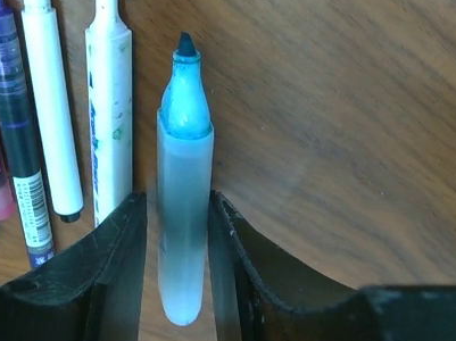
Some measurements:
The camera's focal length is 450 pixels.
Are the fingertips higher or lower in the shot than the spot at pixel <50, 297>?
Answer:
higher
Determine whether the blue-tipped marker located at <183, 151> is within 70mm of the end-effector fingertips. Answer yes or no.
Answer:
yes
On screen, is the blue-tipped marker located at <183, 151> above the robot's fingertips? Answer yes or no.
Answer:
yes
